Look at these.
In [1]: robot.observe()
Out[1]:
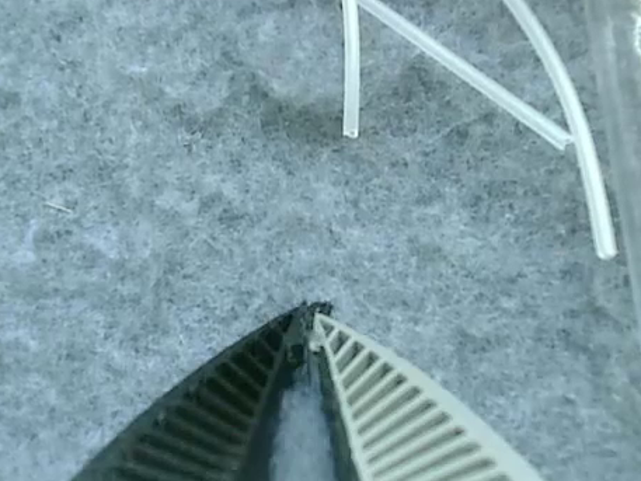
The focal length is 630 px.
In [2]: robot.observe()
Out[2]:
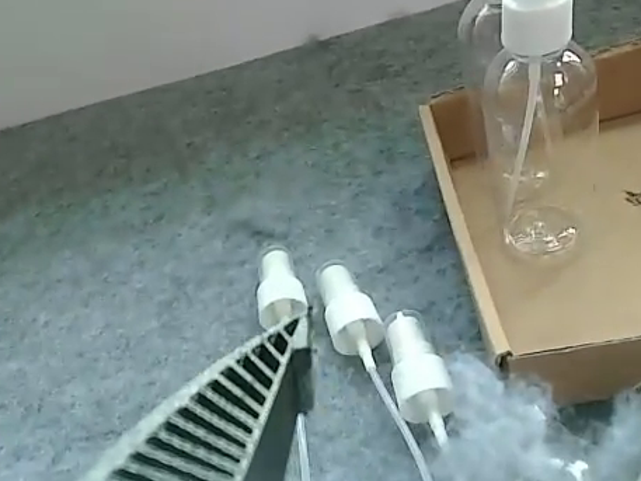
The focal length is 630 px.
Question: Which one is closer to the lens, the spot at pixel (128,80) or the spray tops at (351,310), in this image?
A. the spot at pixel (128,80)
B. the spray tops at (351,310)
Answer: B

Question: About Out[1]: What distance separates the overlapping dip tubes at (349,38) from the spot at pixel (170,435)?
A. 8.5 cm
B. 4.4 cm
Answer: A

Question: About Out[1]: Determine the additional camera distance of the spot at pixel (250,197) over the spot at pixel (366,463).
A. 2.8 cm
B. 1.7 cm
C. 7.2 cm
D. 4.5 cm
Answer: D

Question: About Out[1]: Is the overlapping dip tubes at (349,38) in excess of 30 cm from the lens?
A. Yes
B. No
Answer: B

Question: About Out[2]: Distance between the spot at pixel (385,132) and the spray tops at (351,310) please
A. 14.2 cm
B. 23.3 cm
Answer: A

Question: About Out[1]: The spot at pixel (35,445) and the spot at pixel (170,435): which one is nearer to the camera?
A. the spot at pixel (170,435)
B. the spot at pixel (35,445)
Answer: A

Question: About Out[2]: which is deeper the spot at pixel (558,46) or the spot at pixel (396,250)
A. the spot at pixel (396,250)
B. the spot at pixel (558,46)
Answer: A

